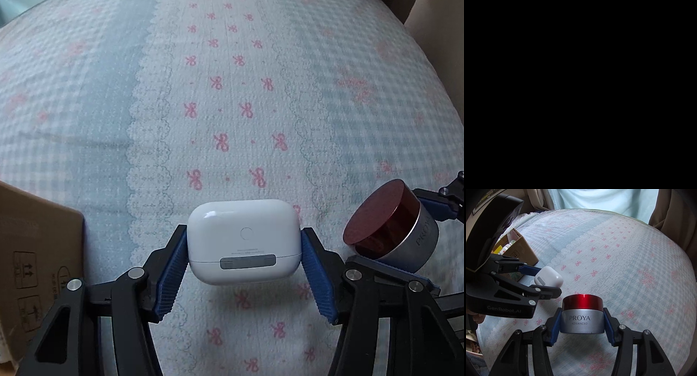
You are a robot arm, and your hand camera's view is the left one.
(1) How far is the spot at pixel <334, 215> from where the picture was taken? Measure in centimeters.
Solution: Roughly 16.7 cm.
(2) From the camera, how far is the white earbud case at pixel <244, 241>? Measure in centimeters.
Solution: Roughly 10.3 cm.
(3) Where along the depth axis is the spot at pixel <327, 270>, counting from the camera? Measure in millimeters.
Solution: I'd estimate 83 mm.
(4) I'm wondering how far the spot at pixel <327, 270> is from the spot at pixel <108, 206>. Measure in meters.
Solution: I get 0.160 m.
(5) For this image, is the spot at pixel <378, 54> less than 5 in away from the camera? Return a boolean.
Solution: false
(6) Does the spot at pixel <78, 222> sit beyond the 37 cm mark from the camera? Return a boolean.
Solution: false
